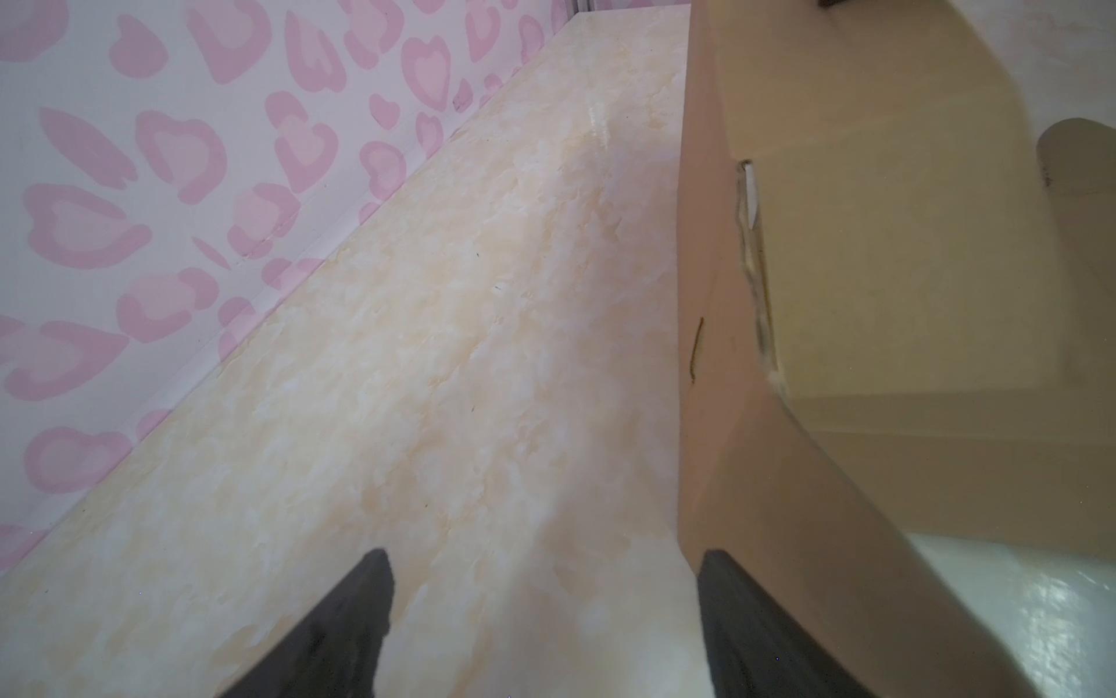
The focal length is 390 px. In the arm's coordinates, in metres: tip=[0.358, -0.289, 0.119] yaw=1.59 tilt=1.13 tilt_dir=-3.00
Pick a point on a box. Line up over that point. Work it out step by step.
Box: at (897, 311)
Spot straight below the gripper: (610, 611)
Error right in the image: about 0.082 m
Error up in the image: about 0.036 m
Image right, in the arm's axes = (cos(yaw), sin(yaw)) = (cos(1.59), sin(1.59)) = (-0.019, 1.000)
Image up, in the arm's axes = (-sin(yaw), cos(yaw)) = (-1.000, -0.019)
Move = error right * image right + error up * image up = 0.082 * (-0.019, 1.000) + 0.036 * (-1.000, -0.019) = (-0.038, 0.081) m
Target = tip + move = (0.358, -0.289) + (-0.038, 0.081) = (0.320, -0.208) m
Distance to move = sqrt((-0.038)^2 + 0.081^2) = 0.089 m
Lined up before the move (within 0.02 m)? 0.089 >= 0.02, so no
